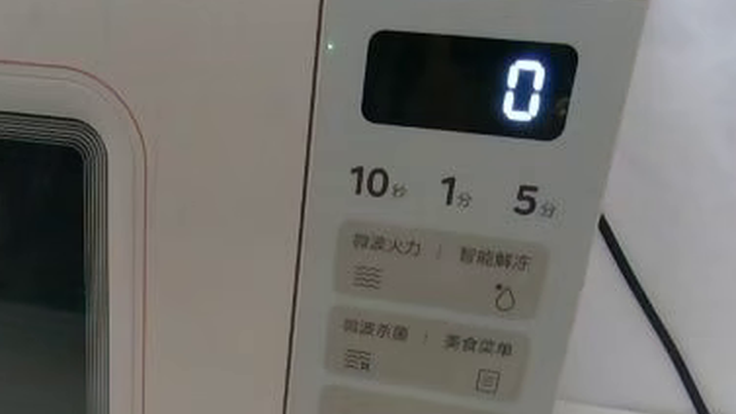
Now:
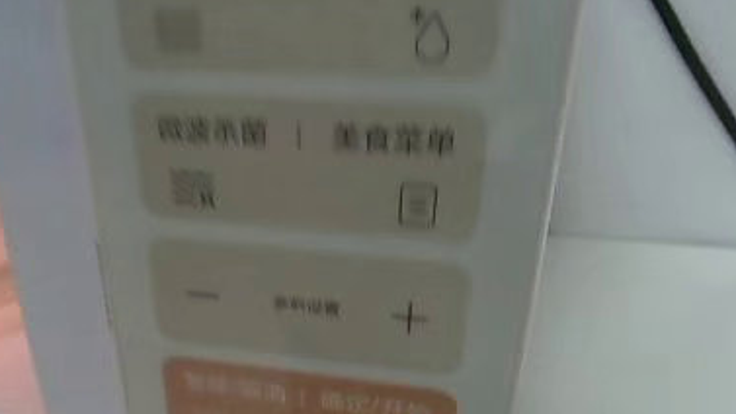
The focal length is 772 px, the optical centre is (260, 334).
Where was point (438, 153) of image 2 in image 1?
[502, 355]
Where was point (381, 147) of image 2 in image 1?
[471, 349]
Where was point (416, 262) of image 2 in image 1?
[483, 412]
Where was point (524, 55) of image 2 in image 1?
[551, 312]
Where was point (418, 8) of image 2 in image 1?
[500, 284]
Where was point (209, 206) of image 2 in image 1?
[365, 369]
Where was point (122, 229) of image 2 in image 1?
[307, 377]
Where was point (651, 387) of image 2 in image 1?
out of view
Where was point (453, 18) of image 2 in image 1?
[517, 290]
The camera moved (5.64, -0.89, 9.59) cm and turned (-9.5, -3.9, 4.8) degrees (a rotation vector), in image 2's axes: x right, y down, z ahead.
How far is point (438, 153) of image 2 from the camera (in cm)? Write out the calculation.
In image 1: (502, 355)
Lens distortion: small
With the camera's turn undone = (502, 355) rotated by (9.5, 3.9, -4.8) degrees = (560, 202)
Shift in x = 560 - 438 = 122 px
Pixels from centre = 560 - 260 = 300 px
Depth = (focal length × move right - pixels from centre × move ahead) / shift = (772 × 5.64 - 300 × 9.59) / 122 = (4354.08 - 2877) / 122 = 1477.08 / 122 = 12.1 cm
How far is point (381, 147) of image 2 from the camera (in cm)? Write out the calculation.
In image 1: (471, 349)
Lens distortion: small
With the camera's turn undone = (471, 349) rotated by (9.5, 3.9, -4.8) degrees = (527, 199)
Shift in x = 527 - 381 = 146 px
Pixels from centre = 527 - 260 = 267 px
Depth = (focal length × move right - pixels from centre × move ahead) / shift = (772 × 5.64 - 267 × 9.59) / 146 = (4354.08 - 2560.53) / 146 = 1793.55 / 146 = 12.3 cm
